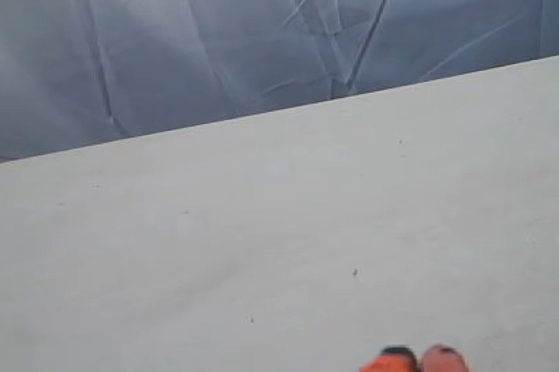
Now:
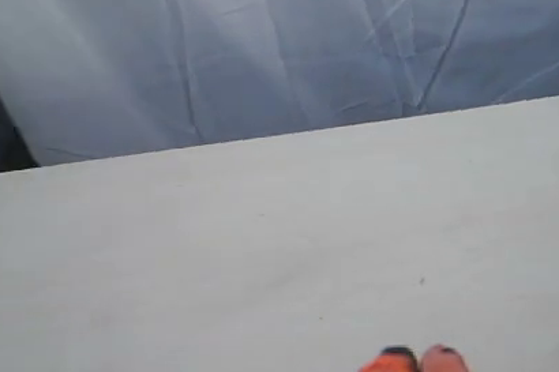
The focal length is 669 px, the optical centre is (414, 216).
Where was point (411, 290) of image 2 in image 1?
[344, 281]
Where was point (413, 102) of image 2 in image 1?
[343, 79]
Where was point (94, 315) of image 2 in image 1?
[17, 327]
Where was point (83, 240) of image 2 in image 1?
[1, 247]
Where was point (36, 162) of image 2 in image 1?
out of view
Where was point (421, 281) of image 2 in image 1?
[355, 271]
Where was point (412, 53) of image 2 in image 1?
[339, 30]
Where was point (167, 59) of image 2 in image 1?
[79, 47]
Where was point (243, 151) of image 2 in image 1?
[167, 143]
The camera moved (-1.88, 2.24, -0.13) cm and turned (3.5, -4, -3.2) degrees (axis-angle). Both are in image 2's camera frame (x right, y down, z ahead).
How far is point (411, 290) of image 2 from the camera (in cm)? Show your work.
Same point in image 1: (344, 281)
Lens distortion: small
Without the rotation = (344, 281) rotated by (-3.5, 4, 3.2) degrees = (386, 319)
Disparity in y = 319 - 290 = 29 px
Pixels from centre = 319 - 216 = 103 px
Depth = (focal length * move down - pixels from centre * move ahead) / disparity = (669 * 2.24 - 103 * (-0.13)) / 29 = (1498.56 - (-13.39)) / 29 = 1511.95 / 29 = 52.1 cm
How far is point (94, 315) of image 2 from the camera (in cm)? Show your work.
Same point in image 1: (17, 327)
Lens distortion: small
Without the rotation = (17, 327) rotated by (-3.5, 4, 3.2) degrees = (67, 344)
Disparity in y = 344 - 315 = 29 px
Pixels from centre = 344 - 216 = 128 px
Depth = (focal length * move down - pixels from centre * move ahead) / disparity = (669 * 2.24 - 128 * (-0.13)) / 29 = (1498.56 - (-16.64)) / 29 = 1515.2 / 29 = 52.2 cm
